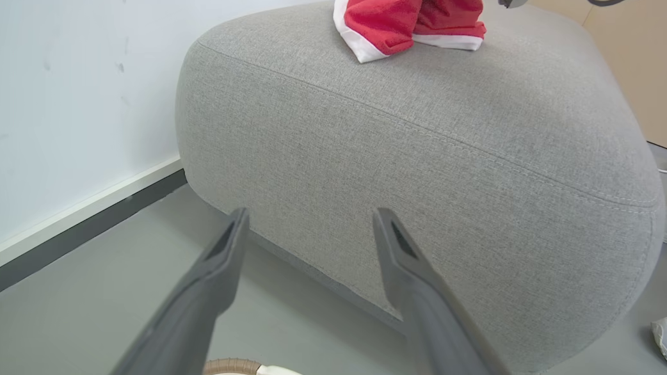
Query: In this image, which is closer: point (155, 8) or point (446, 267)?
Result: point (446, 267)
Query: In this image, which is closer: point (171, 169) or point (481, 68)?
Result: point (481, 68)
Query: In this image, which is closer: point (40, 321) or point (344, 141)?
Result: point (344, 141)
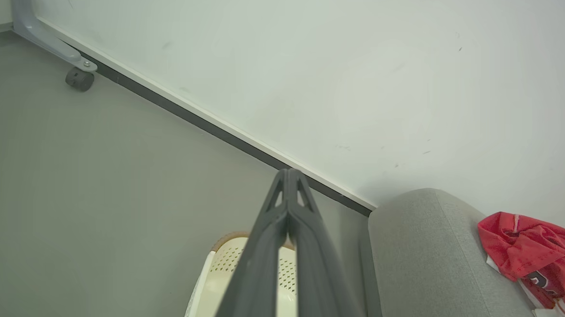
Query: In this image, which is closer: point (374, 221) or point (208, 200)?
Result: point (208, 200)
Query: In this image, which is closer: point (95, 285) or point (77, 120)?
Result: point (95, 285)
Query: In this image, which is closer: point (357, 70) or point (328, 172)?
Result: point (357, 70)
